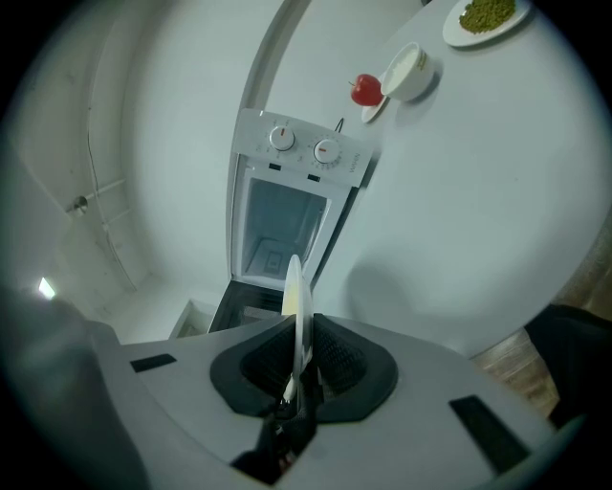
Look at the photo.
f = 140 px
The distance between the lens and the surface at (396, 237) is 16.2 cm.
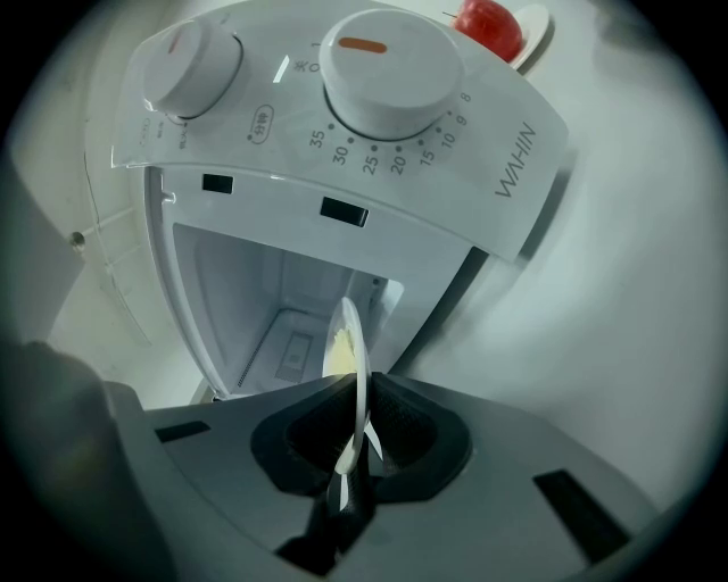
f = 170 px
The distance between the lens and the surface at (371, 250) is 9.9 cm.
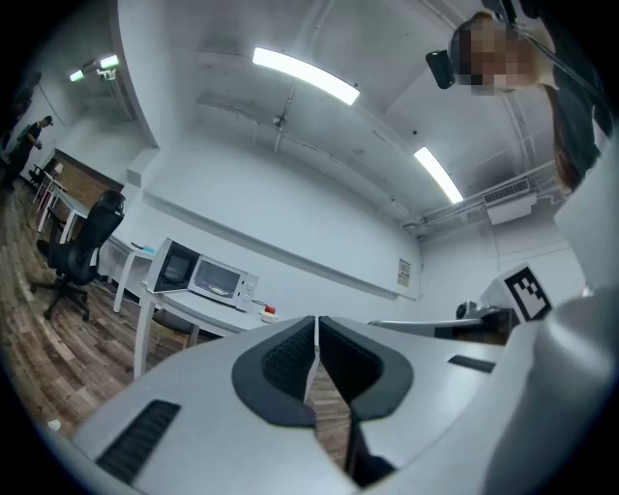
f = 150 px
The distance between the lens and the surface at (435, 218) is 255.5 cm.
